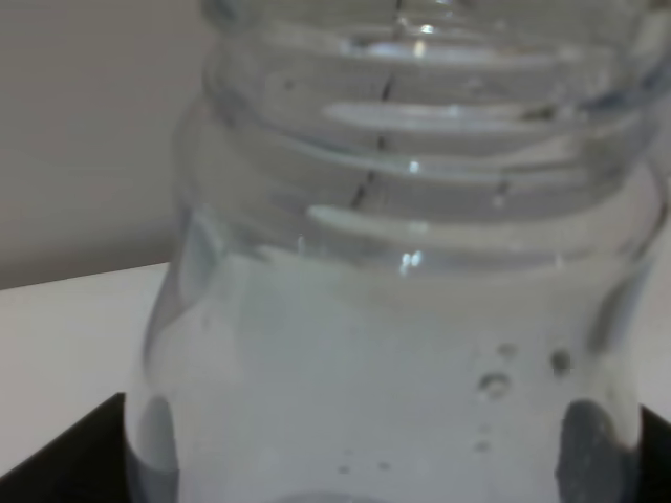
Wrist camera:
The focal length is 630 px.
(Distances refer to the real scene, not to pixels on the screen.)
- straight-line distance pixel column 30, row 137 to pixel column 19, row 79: 2.6 centimetres.
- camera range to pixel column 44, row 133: 27.8 centimetres.
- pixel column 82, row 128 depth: 28.3 centimetres.
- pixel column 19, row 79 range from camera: 26.2 centimetres.
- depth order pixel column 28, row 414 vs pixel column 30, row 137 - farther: Pixel column 30, row 137.
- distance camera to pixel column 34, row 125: 27.4 centimetres.
